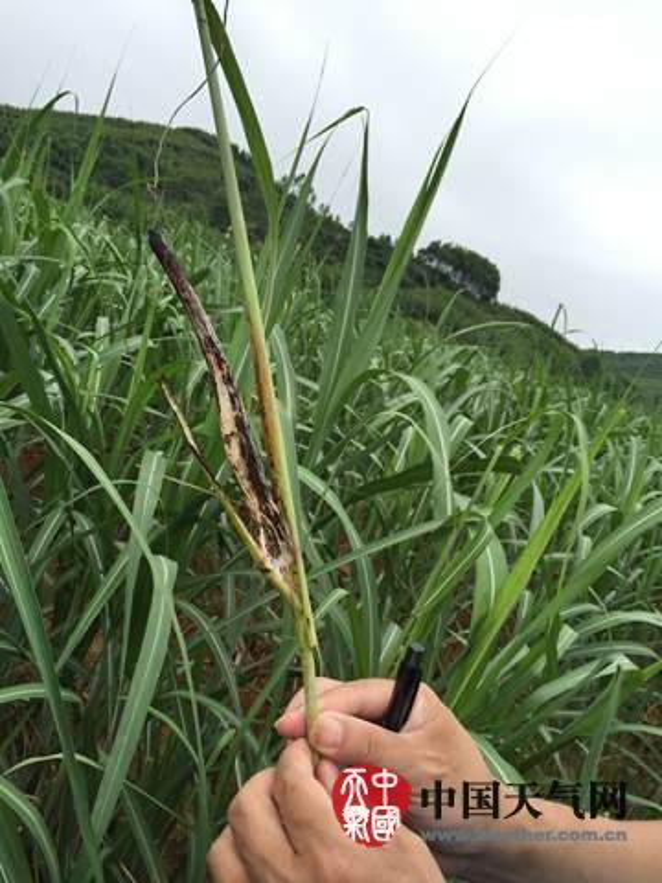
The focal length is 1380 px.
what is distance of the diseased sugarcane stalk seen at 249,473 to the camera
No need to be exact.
0.72 m
